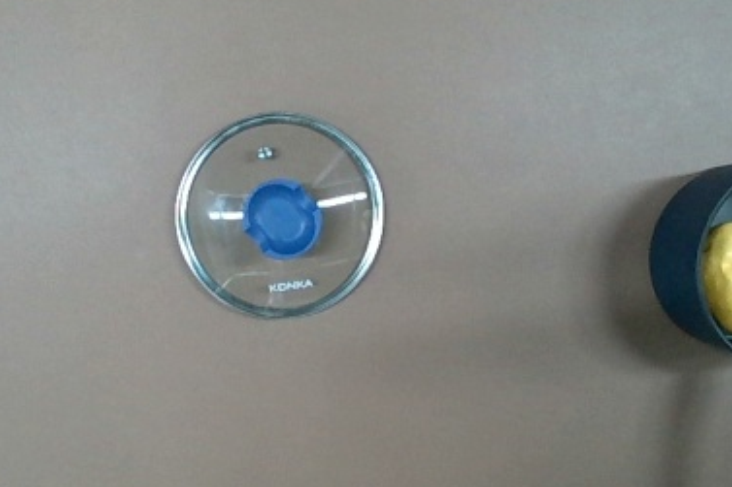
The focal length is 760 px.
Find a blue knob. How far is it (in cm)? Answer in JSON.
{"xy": [280, 210], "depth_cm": 57.5}
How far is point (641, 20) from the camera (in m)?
0.630
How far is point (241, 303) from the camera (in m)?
0.636
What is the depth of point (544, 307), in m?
0.648
